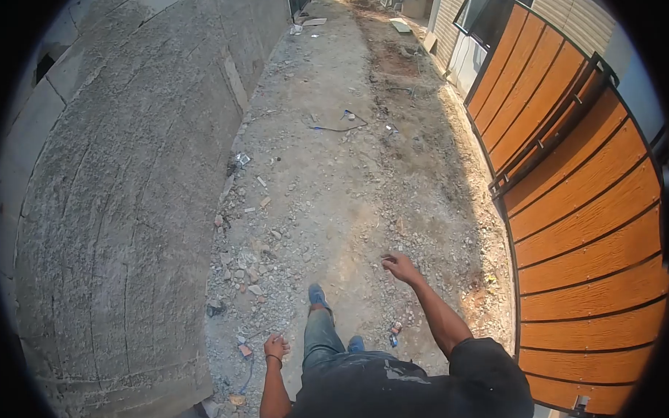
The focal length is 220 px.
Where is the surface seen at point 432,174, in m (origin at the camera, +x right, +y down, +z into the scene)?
(0.889, -0.318, 1.894)

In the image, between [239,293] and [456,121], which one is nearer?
[239,293]

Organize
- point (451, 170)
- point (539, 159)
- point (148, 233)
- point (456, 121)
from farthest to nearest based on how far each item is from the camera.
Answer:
point (456, 121), point (451, 170), point (539, 159), point (148, 233)

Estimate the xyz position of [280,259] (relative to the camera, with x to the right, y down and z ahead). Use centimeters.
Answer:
(-37.4, 34.8, 148.8)

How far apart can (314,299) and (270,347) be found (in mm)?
728

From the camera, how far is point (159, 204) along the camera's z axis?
2.898 feet

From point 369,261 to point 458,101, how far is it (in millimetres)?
2233

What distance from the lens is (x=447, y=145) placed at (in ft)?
6.823

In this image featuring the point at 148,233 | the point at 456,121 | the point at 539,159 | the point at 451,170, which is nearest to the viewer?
the point at 148,233

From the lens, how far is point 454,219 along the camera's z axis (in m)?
1.724

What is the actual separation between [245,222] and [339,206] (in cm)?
70.5

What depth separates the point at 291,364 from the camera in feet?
3.896

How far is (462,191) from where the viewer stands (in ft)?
5.955

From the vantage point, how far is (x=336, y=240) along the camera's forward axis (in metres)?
1.548

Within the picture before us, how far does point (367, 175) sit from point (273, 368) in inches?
61.59

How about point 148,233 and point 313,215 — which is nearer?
point 148,233

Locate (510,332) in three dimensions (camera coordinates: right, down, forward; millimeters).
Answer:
(1463, 1006, 1198)

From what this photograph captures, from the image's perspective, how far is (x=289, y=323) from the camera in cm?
132.1

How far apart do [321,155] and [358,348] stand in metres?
1.499

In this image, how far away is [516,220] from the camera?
1.391 m

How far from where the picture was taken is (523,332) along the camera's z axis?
1.074m

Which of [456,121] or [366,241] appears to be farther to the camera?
[456,121]

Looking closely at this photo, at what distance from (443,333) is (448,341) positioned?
2.5 centimetres
